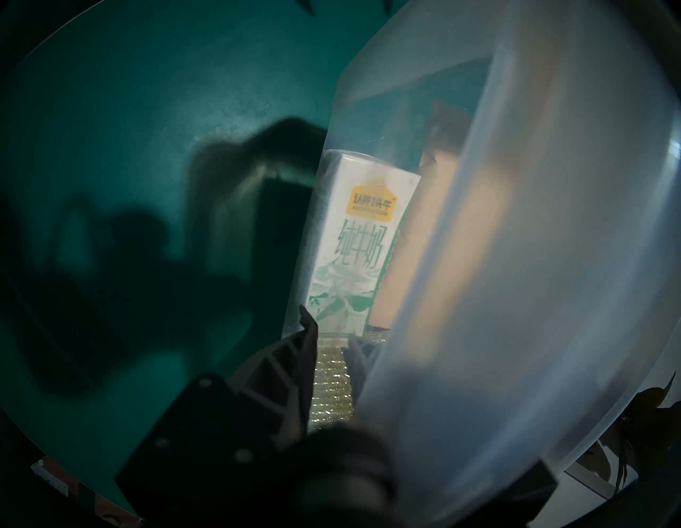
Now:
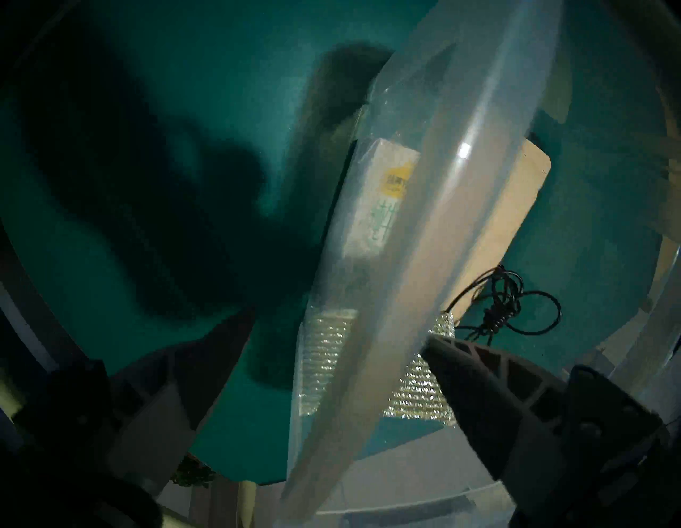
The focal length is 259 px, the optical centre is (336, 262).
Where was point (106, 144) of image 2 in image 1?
out of view
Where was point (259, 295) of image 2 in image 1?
[135, 350]
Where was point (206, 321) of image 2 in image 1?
[97, 383]
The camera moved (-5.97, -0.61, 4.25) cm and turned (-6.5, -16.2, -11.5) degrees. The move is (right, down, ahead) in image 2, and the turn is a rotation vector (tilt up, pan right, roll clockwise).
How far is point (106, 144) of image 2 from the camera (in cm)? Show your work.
Match in image 1: out of view, so can't triangulate
Estimated depth ≈ 15.0 cm
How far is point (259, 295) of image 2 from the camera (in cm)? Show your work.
Match in image 1: (135, 350)
Lens distortion: too large to triangulate
Estimated depth ≈ 21.6 cm
